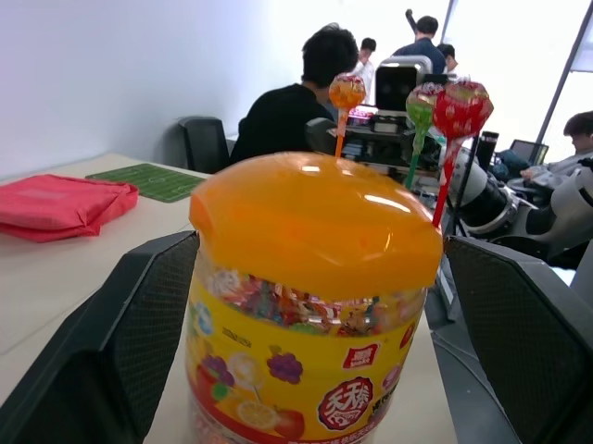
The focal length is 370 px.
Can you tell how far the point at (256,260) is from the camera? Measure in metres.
0.137 metres.
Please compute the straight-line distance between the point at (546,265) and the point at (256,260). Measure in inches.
That's roughly 3.6 inches.
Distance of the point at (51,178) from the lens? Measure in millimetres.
It's about 598 millimetres away.
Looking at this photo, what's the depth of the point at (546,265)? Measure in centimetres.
I'd estimate 7.3 centimetres.
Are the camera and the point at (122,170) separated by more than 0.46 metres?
yes
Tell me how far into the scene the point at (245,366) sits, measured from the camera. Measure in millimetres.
It's 153 millimetres away.
